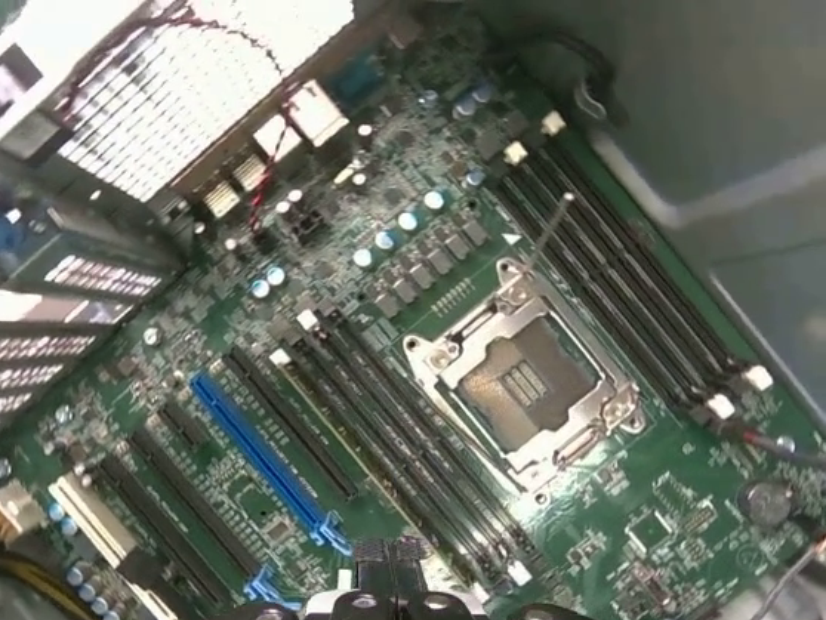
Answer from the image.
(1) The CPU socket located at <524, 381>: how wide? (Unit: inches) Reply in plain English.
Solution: The real width of the CPU socket located at <524, 381> is roughly 2.9 inches.
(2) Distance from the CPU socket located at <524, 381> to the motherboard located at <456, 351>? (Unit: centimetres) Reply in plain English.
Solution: Straight-line distance, the motherboard located at <456, 351> to the CPU socket located at <524, 381>: 3.5 centimetres.
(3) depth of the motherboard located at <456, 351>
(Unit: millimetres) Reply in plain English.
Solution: The distance from the camera to the motherboard located at <456, 351> is 270 millimetres.
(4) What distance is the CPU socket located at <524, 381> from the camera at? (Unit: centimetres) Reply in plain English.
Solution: The z-distance from the camera to the CPU socket located at <524, 381> is 27.0 centimetres.
